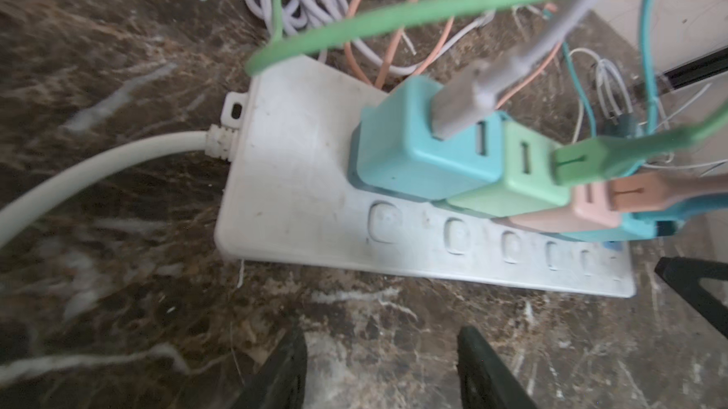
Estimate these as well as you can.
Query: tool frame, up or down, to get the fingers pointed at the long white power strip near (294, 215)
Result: Move the gripper up.
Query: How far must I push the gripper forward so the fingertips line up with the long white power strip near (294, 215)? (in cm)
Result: It's 2.4 cm.
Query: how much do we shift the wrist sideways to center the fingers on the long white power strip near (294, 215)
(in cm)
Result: That's 3.0 cm left.
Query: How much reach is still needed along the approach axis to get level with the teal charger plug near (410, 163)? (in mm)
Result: Approximately 15 mm.
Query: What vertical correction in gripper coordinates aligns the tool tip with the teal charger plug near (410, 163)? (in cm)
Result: It's 5.6 cm up in the gripper's frame.
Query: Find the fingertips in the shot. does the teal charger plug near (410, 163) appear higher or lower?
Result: In the shot, the teal charger plug near (410, 163) appears higher than the fingertips.
